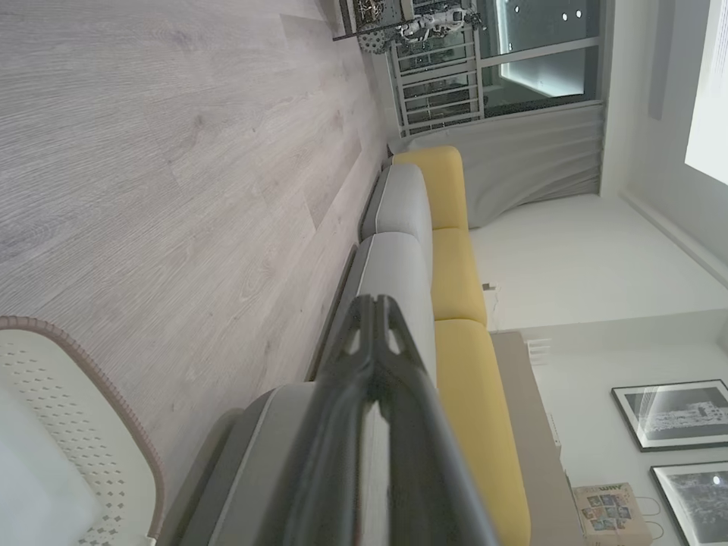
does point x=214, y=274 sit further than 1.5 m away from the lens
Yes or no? no
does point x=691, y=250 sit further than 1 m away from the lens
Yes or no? yes
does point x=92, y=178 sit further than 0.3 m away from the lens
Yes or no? yes
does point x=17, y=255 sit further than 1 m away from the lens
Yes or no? no
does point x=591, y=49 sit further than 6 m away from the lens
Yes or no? no
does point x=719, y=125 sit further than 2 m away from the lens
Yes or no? yes
